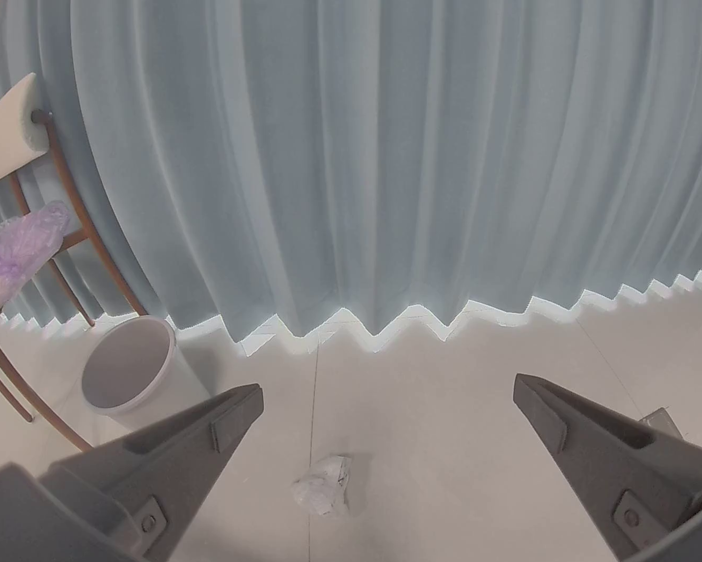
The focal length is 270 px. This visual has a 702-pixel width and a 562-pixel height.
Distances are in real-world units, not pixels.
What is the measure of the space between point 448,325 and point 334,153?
526 millimetres

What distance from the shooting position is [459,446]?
1.612 feet

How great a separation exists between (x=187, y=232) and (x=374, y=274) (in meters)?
0.401

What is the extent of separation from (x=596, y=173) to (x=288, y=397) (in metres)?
0.877

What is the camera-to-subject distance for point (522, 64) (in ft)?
1.047

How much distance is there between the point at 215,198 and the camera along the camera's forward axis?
54.3 cm

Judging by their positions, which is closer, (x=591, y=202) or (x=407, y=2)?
(x=407, y=2)

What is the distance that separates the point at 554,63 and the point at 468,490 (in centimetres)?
80.1

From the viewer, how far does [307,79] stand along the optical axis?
1.356ft

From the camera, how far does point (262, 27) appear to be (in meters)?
0.321

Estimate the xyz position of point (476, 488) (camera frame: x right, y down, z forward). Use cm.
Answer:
(22.0, 40.1, 41.8)

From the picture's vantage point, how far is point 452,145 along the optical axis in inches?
17.52

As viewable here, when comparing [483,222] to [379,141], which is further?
[483,222]

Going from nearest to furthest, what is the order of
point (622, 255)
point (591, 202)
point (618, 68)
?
point (618, 68) < point (591, 202) < point (622, 255)

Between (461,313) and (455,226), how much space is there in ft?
1.045

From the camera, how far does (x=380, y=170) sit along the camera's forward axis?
452 millimetres

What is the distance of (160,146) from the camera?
1.361ft

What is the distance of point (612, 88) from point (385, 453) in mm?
872

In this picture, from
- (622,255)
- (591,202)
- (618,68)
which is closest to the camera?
(618,68)

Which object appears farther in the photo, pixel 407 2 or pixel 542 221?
pixel 542 221

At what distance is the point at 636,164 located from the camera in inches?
15.37

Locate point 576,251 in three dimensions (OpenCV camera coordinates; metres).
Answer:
(0.581, -0.065, 0.564)

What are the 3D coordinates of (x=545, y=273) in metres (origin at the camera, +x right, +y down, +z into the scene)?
(0.519, -0.011, 0.626)
